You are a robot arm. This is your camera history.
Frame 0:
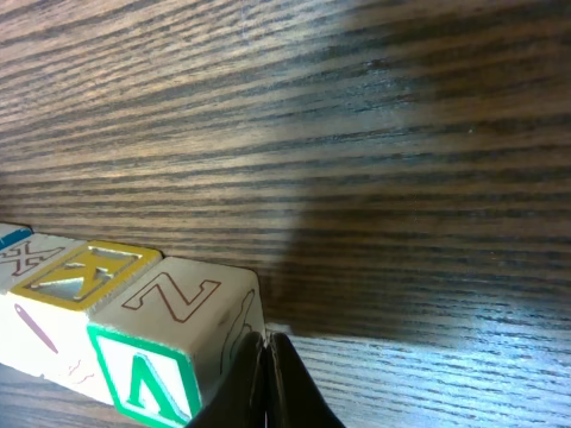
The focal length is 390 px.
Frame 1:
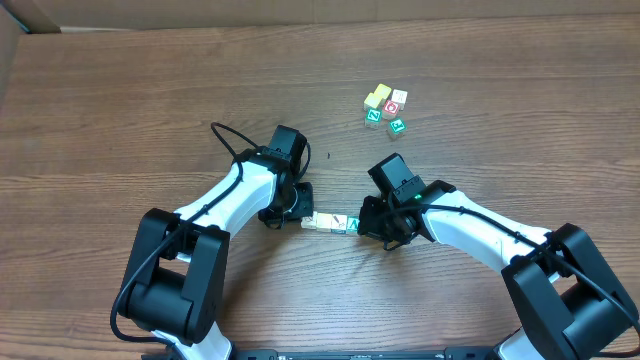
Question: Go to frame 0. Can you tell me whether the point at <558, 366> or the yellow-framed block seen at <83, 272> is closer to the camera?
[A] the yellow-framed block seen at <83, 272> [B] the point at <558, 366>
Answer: [B]

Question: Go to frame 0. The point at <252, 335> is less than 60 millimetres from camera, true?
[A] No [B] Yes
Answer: [A]

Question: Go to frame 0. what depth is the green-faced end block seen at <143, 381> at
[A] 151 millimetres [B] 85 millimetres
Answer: [B]

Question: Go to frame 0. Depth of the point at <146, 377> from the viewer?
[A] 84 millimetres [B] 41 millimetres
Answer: [A]

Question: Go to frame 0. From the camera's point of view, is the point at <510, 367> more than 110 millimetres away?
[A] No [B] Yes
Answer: [A]

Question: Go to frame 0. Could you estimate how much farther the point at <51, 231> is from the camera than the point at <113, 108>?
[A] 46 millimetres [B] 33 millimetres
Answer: [B]

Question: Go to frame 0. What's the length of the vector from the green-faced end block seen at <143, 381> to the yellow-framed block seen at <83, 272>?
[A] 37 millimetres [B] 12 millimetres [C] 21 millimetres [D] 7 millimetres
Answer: [A]

